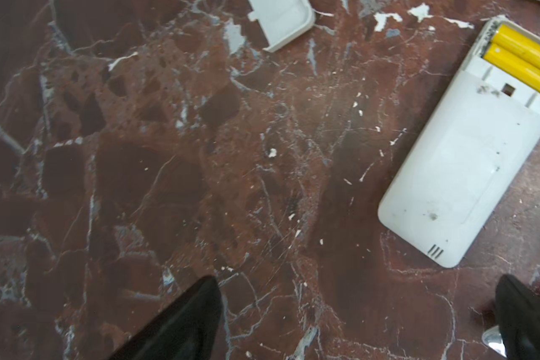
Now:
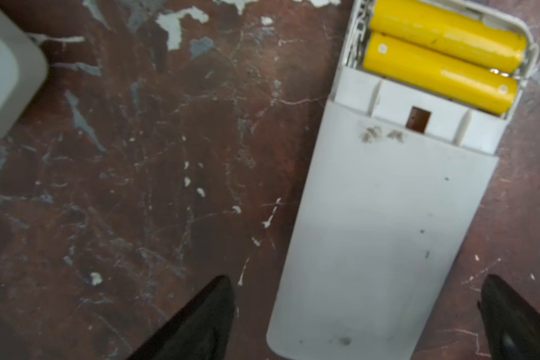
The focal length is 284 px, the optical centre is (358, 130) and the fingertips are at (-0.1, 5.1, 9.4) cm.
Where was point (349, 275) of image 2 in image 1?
[448, 170]
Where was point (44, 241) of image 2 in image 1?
[254, 120]
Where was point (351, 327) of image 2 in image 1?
[439, 207]
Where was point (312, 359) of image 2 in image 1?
[405, 228]
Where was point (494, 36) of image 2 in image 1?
out of view
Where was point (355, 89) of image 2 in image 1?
[477, 67]
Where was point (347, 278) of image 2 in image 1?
[446, 172]
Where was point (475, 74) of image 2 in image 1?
out of view
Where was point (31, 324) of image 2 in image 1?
[216, 174]
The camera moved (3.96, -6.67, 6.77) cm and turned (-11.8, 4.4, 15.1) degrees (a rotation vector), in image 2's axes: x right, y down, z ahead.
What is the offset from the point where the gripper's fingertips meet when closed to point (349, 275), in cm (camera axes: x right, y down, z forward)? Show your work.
Same point in image 1: (448, 170)
Lens distortion: small
Corrected for the turn = (448, 170) rotated by (11.8, -4.4, -15.1) degrees = (424, 90)
Disparity in y = 90 - 275 = -185 px
Pixels from centre = 90 - 130 = -40 px
Depth = (focal length * move down - pixels from centre * move ahead) / disparity = (284 * (-6.67) - (-40) * 6.77) / (-185) = (-1894.28 - (-270.8)) / (-185) = -1623.48 / (-185) = 8.8 cm
Right of the camera: about -0.3 cm
Down from the camera: about 4.2 cm
Offset = (right, down, depth) - fingertips = (-0.3, 4.2, 8.8) - (-0.1, 5.1, 9.4) = (-0.2, -0.9, -0.6) cm
Would the fingertips close on that exact spot? maybe
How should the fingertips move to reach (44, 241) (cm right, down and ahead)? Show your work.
Same point in image 1: (254, 120)
Lens distortion: small
Corrected for the turn = (254, 120) rotated by (11.8, -4.4, -15.1) degrees = (220, 92)
Disparity in x = 220 - 44 = 176 px
Pixels from centre = 220 - 358 = -138 px
Depth = (focal length * move right - pixels from centre * move ahead) / disparity = (284 * 3.96 - (-138) * 6.77) / 176 = (1124.64 - (-934.26)) / 176 = 2058.9 / 176 = 11.7 cm
Right of the camera: about -13.0 cm
Down from the camera: about 4.3 cm
Offset = (right, down, depth) - fingertips = (-13.0, 4.3, 11.7) - (-0.1, 5.1, 9.4) = (-12.9, -0.8, 2.3) cm
Would the fingertips close on that exact spot? no
